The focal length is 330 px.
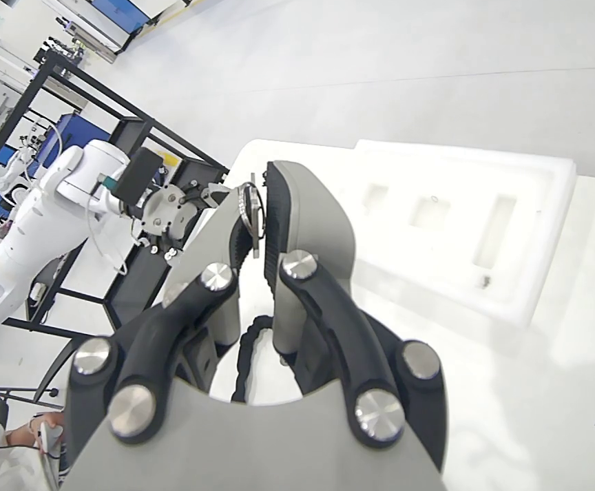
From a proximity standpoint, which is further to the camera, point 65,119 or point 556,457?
point 65,119

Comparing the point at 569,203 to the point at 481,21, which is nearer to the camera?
the point at 569,203

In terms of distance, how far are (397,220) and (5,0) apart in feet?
25.98

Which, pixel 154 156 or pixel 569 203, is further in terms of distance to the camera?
pixel 569 203

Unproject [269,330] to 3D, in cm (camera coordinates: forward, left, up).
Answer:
(61.3, 5.4, -15.2)

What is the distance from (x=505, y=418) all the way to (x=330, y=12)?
246.8 cm

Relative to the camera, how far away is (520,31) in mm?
1179

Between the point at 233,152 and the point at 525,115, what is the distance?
1634mm

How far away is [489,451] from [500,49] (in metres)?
1.43

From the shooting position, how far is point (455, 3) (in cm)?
142.7

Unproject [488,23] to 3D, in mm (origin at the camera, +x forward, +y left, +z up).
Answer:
(1280, -832, 942)

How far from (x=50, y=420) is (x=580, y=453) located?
1167 mm

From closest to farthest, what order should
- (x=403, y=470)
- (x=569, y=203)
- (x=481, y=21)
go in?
(x=403, y=470) → (x=569, y=203) → (x=481, y=21)

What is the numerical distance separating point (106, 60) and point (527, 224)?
7410 mm

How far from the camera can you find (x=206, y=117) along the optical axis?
263.3 centimetres

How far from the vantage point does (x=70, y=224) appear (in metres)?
0.48

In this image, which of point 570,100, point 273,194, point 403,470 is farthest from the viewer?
point 570,100

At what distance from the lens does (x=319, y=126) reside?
5.602 feet

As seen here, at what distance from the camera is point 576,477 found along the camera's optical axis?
34.2 cm

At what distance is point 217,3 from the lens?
3736 mm

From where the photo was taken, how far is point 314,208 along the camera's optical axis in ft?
0.33

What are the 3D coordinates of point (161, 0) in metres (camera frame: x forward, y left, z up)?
(4.521, 2.244, 3.989)

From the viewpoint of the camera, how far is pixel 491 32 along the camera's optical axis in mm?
1259
